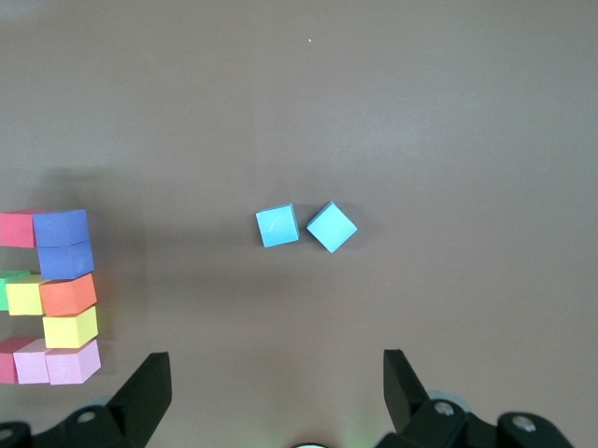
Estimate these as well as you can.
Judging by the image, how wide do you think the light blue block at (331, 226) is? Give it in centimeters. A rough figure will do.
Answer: For the light blue block at (331, 226), the width is 7 centimeters.
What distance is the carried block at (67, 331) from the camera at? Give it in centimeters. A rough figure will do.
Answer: From the lens, the carried block at (67, 331) is about 65 centimeters away.
